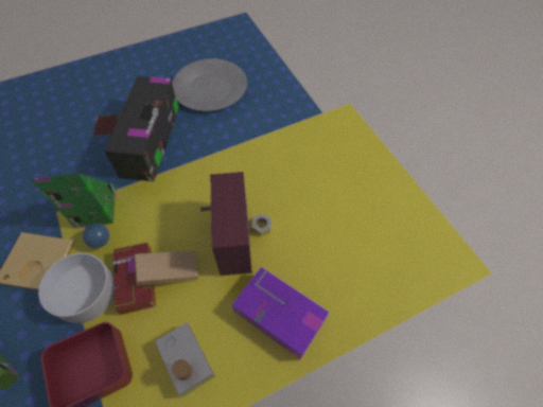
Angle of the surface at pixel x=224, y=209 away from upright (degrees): 90
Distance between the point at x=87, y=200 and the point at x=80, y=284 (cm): 13.5
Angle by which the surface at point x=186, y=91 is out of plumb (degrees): 72
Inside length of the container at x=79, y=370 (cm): 9.6
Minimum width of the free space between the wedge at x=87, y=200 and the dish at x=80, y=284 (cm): 7.3
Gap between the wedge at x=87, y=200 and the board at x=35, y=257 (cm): 2.6
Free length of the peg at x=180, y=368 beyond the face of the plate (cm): 2.9
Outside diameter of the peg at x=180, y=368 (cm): 2.3
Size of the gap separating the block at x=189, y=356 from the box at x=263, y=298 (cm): 6.8
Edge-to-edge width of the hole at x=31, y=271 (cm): 3.8
